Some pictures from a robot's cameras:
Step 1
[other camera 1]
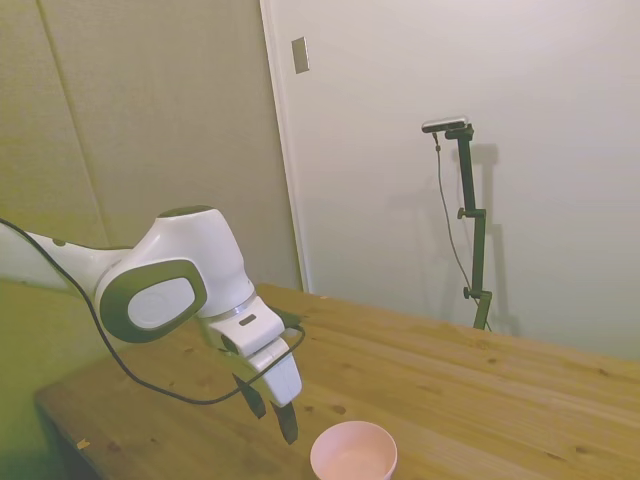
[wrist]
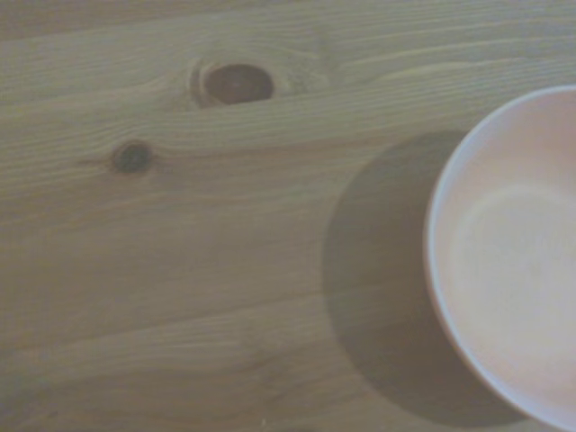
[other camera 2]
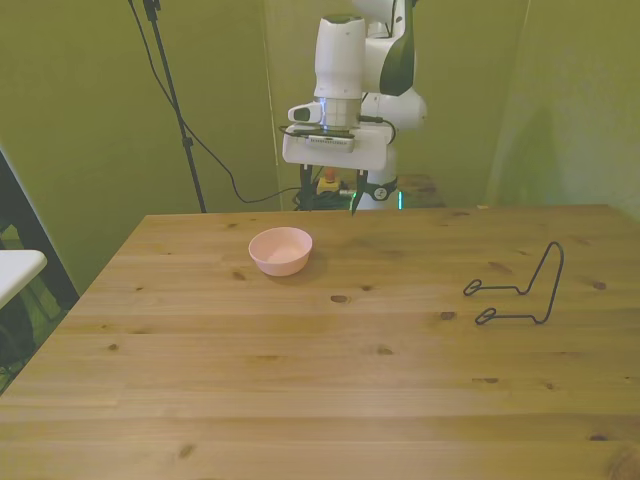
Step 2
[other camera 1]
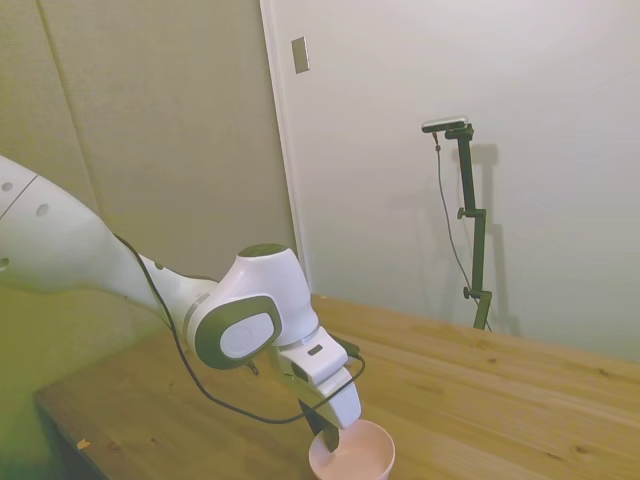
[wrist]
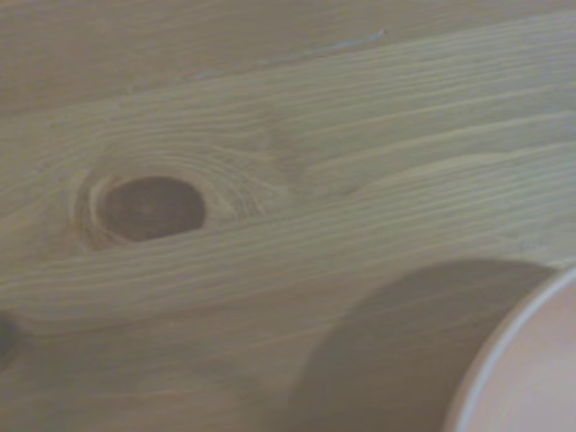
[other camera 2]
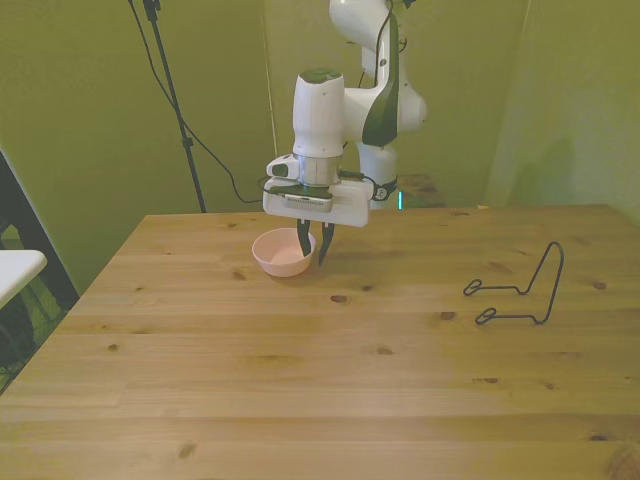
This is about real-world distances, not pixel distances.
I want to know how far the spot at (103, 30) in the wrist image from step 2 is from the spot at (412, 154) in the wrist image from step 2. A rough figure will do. 11 centimeters
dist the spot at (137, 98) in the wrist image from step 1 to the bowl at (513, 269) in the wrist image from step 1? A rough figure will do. 19 centimeters
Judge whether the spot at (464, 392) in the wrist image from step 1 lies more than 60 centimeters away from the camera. No
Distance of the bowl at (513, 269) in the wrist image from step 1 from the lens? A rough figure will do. 25 centimeters
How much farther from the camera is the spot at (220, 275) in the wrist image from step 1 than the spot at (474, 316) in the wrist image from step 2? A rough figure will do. 7 centimeters
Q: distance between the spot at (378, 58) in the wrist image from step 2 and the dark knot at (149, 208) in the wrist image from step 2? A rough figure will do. 9 centimeters
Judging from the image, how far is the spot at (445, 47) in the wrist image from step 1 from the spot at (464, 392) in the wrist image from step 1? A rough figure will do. 16 centimeters
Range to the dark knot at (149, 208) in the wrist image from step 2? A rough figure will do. 17 centimeters
